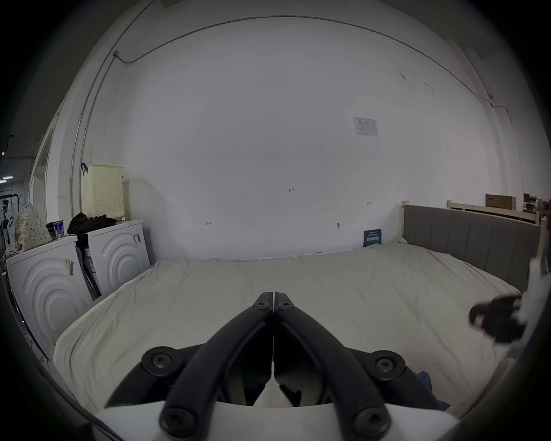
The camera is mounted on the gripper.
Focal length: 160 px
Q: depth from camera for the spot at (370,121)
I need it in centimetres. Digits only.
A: 105.7
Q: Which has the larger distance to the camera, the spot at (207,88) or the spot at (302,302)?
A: spot at (207,88)
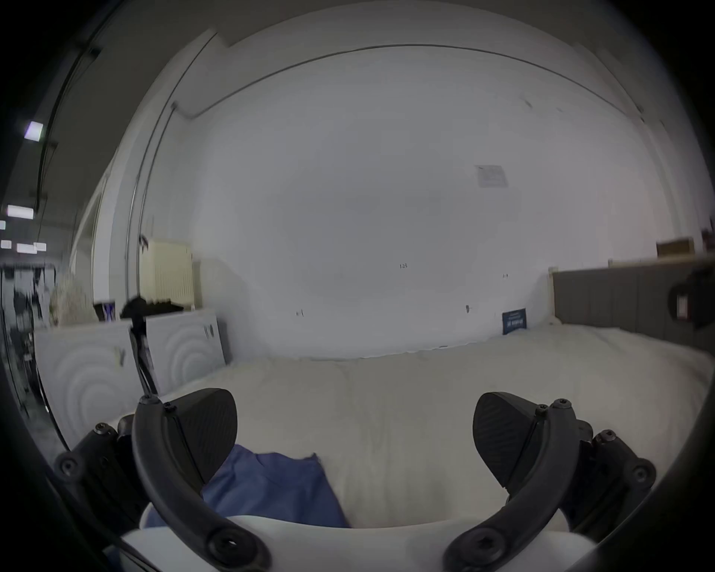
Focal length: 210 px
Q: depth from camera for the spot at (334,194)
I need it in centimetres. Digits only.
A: 120.9
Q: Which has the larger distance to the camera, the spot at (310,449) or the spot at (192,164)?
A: spot at (192,164)
